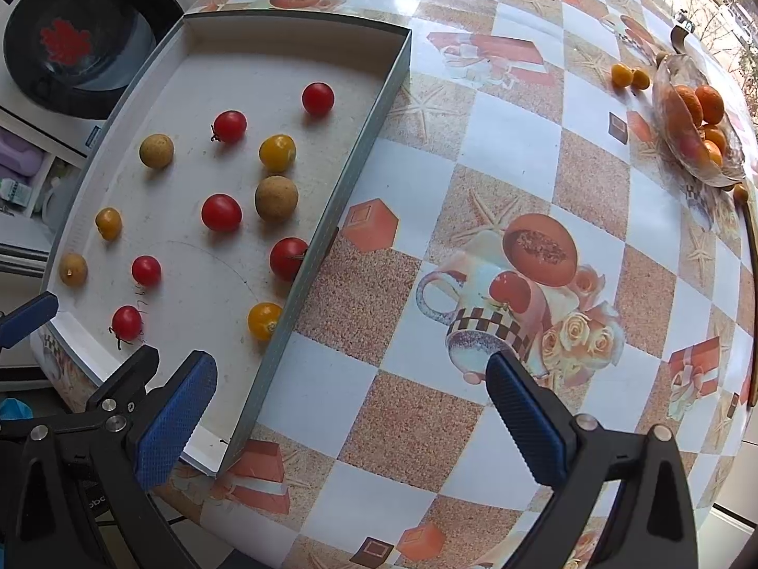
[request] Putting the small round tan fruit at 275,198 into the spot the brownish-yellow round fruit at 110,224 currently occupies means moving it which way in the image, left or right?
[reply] left
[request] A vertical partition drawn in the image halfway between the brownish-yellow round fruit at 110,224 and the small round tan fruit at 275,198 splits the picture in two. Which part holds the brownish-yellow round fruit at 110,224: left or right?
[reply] left
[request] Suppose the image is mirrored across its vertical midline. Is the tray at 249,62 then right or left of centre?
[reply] right
